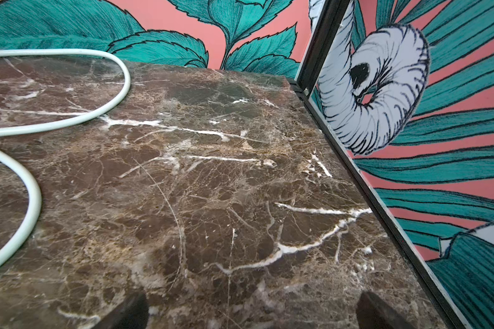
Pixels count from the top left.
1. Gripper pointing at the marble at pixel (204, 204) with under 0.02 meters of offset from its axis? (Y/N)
N
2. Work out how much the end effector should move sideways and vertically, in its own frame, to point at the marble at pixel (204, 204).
left 0.047 meters; down 0.023 meters
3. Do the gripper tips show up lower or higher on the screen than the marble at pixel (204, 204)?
lower
